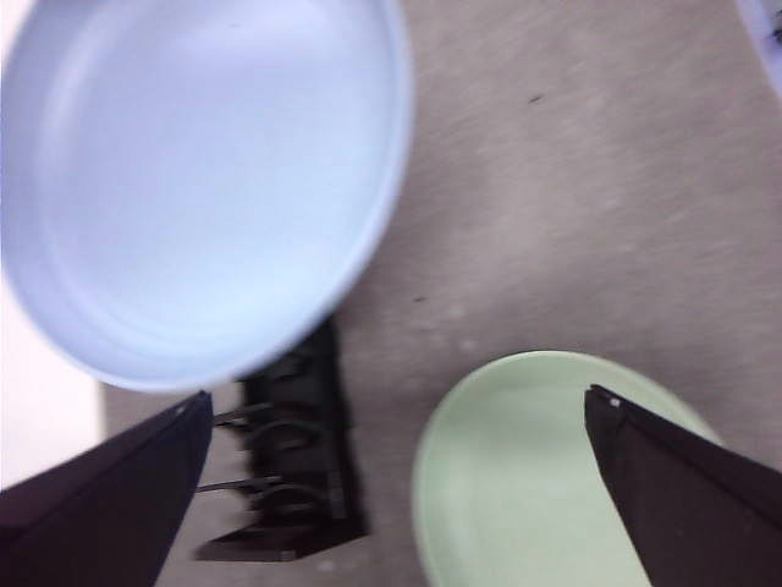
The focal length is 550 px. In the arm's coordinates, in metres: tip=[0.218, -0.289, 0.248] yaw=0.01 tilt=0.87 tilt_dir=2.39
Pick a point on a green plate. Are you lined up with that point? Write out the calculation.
Green plate: pixel (550, 478)
Going straight down, the gripper lands at: (668, 403)
Offset right in the picture ≈ -0.075 m
Offset up in the picture ≈ -0.045 m
Picture right, in the arm's axes = (cos(yaw), sin(yaw)) = (cos(0.01), sin(0.01)) = (1.000, 0.010)
Picture up, in the arm's axes = (-sin(yaw), cos(yaw)) = (-0.010, 1.000)
Move = offset right × picture right + offset up × picture up = -0.075 × (1.000, 0.010) + (-0.045) × (-0.010, 1.000) = (-0.075, -0.046) m
Target = tip + move = (0.218, -0.289) + (-0.075, -0.046) = (0.143, -0.335) m
Distance to move = √((-0.075)² + (-0.046)²) = 0.088 m
Lined up (within 0.02 m)? 0.088 ≥ 0.02, so no
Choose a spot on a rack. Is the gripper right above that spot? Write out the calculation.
Rack: pixel (295, 465)
Going straight down, the gripper lands at: (668, 403)
Offset right in the picture ≈ -0.284 m
Offset up in the picture ≈ -0.048 m
Picture right, in the arm's axes = (cos(yaw), sin(yaw)) = (cos(0.01), sin(0.01)) = (1.000, 0.010)
Picture up, in the arm's axes = (-sin(yaw), cos(yaw)) = (-0.010, 1.000)
Move = offset right × picture right + offset up × picture up = -0.284 × (1.000, 0.010) + (-0.048) × (-0.010, 1.000) = (-0.284, -0.051) m
Target = tip + move = (0.218, -0.289) + (-0.284, -0.051) = (-0.066, -0.340) m
Distance to move = √((-0.284)² + (-0.051)²) = 0.289 m
Lined up (within 0.02 m)? 0.289 ≥ 0.02, so no
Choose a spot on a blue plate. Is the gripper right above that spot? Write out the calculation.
Blue plate: pixel (202, 184)
Going straight down, the gripper lands at: (668, 403)
Offset right in the picture ≈ -0.144 m
Offset up in the picture ≈ 0.102 m
Picture right, in the arm's axes = (cos(yaw), sin(yaw)) = (cos(0.01), sin(0.01)) = (1.000, 0.010)
Picture up, in the arm's axes = (-sin(yaw), cos(yaw)) = (-0.010, 1.000)
Move = offset right × picture right + offset up × picture up = -0.144 × (1.000, 0.010) + 0.102 × (-0.010, 1.000) = (-0.145, 0.101) m
Target = tip + move = (0.218, -0.289) + (-0.145, 0.101) = (0.073, -0.188) m
Distance to move = √((-0.145)² + 0.101²) = 0.177 m
Lined up (within 0.02 m)? 0.177 ≥ 0.02, so no
